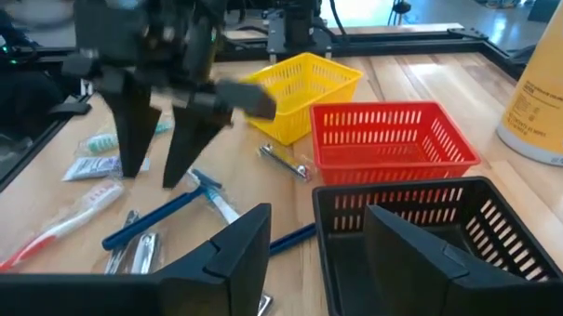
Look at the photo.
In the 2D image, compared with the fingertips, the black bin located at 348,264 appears lower.
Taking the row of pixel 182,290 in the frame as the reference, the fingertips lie above it.
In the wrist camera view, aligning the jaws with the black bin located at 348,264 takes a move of 35 mm to the right and 117 mm down.
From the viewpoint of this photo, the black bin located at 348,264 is 260 mm away.
